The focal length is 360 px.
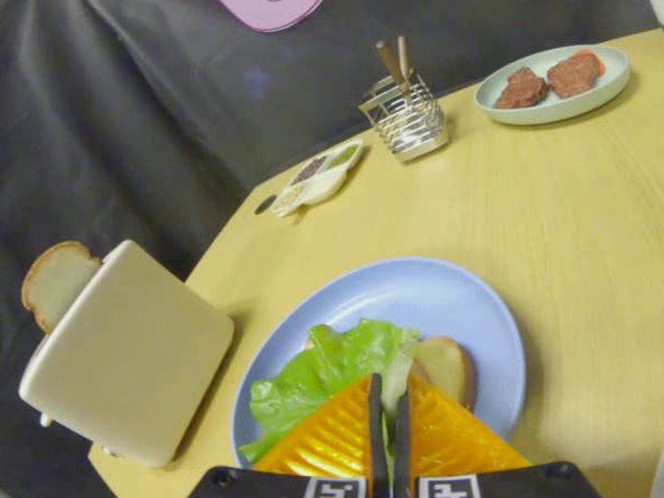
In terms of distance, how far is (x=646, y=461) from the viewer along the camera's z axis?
0.085 meters

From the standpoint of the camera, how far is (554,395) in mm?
148

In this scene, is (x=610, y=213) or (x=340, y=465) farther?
(x=610, y=213)

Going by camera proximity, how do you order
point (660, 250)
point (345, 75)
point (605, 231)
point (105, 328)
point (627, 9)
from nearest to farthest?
1. point (660, 250)
2. point (605, 231)
3. point (105, 328)
4. point (627, 9)
5. point (345, 75)

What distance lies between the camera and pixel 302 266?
1.459 ft

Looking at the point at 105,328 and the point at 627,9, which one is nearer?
the point at 105,328

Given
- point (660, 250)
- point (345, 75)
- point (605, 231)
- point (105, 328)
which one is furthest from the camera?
point (345, 75)

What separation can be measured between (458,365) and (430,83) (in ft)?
2.428

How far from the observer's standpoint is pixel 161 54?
86.1 cm

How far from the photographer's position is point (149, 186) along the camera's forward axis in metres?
0.932

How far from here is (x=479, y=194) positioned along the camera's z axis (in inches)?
12.58

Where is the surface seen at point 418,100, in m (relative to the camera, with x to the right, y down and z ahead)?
(0.107, -0.224, 0.429)

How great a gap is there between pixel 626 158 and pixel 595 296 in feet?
0.528

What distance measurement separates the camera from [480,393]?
0.557ft

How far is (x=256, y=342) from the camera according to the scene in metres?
0.379

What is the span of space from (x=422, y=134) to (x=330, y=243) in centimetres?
20.0

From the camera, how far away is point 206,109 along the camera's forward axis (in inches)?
37.84

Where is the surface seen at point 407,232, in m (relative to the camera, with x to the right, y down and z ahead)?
(0.074, -0.019, 0.353)

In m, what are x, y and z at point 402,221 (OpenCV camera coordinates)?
(0.073, -0.033, 0.373)

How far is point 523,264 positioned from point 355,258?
0.186m

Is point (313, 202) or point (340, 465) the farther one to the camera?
point (313, 202)

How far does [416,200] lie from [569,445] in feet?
1.042

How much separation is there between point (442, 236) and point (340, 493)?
0.275 m
